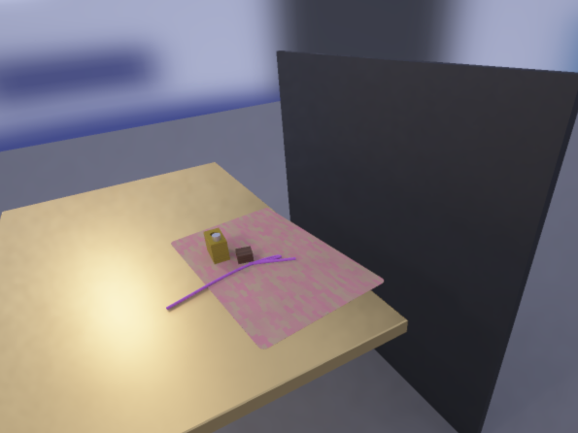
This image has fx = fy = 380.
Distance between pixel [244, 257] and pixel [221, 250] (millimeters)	54
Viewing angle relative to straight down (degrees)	63
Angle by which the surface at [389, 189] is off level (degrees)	90
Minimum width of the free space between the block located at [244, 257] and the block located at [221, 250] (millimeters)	15
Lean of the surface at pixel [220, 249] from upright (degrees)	0
